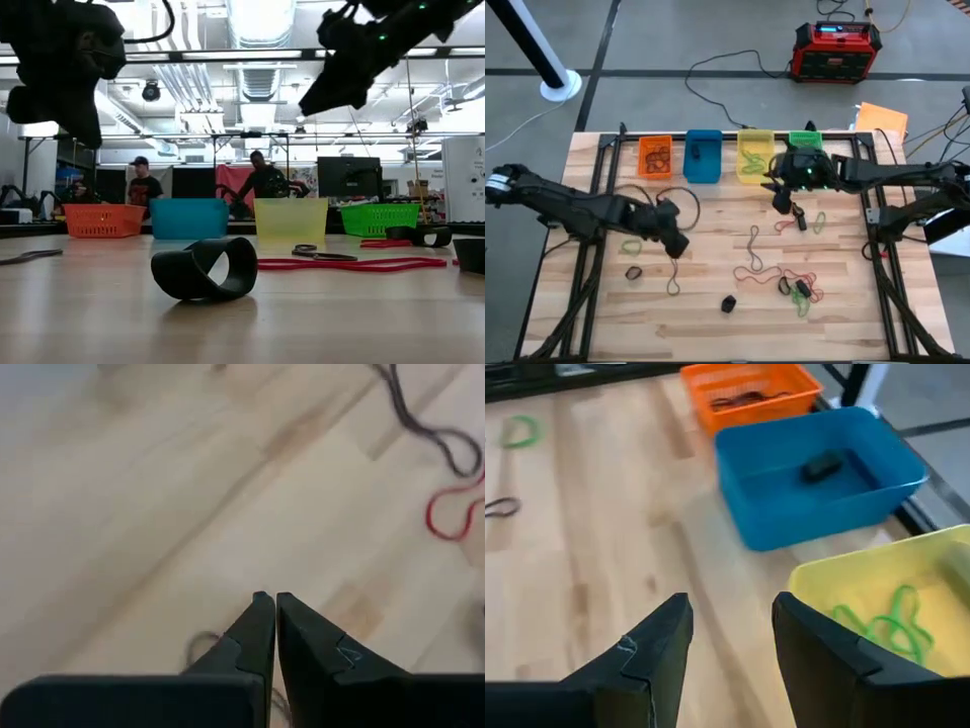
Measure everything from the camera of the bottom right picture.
Question: What about the yellow basket @ (x=960, y=592), within 20 centimeters of the jaw tips? (yes/no)
Answer: no

